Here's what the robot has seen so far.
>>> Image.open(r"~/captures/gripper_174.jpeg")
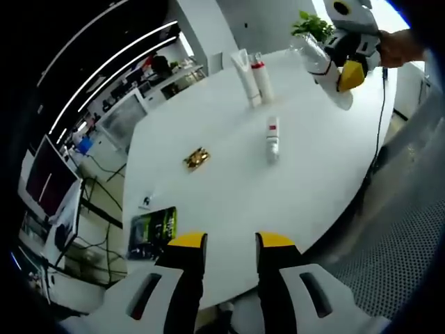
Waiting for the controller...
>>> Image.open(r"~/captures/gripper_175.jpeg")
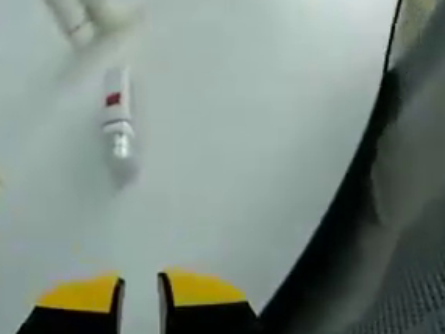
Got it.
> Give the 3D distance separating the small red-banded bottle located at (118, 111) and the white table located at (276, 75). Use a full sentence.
From the small red-banded bottle located at (118, 111) to the white table located at (276, 75) it is 0.162 m.
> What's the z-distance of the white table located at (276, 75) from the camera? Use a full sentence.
The camera sees the white table located at (276, 75) at a depth of 0.325 m.
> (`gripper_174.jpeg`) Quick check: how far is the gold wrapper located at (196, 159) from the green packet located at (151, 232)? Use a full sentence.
The 3D distance between the gold wrapper located at (196, 159) and the green packet located at (151, 232) comes to 0.207 m.
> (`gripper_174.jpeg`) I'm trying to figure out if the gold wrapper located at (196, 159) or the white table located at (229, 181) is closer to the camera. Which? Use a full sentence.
The gold wrapper located at (196, 159) and the white table located at (229, 181) differ in depth, and the closer of them is the white table.
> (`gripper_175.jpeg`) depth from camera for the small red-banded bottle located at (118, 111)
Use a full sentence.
The small red-banded bottle located at (118, 111) appears at a camera distance of 0.287 m.
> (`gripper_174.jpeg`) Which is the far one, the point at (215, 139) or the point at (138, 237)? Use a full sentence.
Between the point at (215, 139) and the point at (138, 237), the one lying at greater depth is the point at (215, 139).
